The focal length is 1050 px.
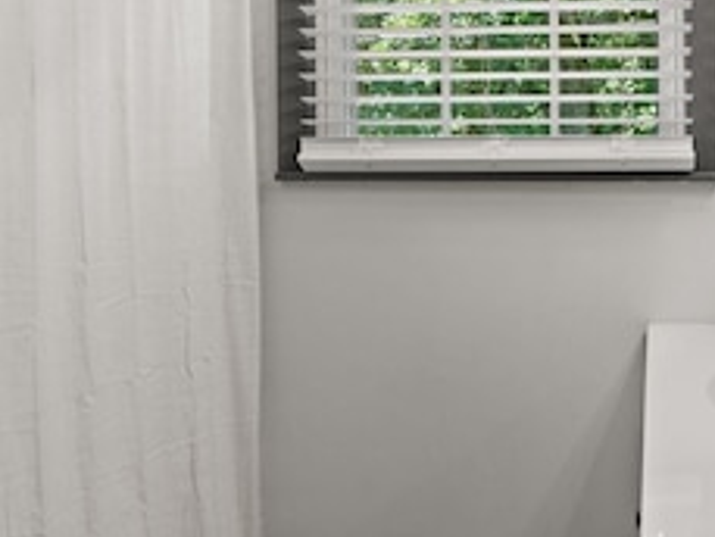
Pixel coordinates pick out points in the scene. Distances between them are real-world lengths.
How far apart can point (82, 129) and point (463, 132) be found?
80cm

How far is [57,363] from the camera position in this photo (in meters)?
1.55

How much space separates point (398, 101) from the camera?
215 centimetres

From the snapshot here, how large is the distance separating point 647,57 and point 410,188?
55 centimetres

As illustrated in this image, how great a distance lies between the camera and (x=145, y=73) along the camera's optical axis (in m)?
1.76

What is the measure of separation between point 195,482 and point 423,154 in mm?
744

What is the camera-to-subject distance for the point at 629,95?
2020 mm

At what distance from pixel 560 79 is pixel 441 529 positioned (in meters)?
0.95

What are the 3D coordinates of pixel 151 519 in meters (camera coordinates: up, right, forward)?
(-0.40, -0.31, 1.83)

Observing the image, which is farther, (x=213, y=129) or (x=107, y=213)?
(x=213, y=129)

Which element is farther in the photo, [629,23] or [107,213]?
[629,23]

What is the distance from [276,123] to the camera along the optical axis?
2245 millimetres

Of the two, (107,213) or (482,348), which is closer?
(107,213)

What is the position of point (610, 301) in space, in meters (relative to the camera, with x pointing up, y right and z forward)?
(-0.07, 0.51, 2.06)

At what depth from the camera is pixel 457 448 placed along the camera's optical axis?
2.18 m

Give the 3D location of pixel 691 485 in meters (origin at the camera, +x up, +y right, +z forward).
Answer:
(-0.21, 0.32, 0.99)

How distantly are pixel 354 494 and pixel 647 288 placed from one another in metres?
0.74

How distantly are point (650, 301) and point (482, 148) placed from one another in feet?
1.51

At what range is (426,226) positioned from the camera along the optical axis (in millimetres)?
2159

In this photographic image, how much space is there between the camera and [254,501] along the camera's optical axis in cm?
223

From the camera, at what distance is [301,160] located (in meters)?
2.21
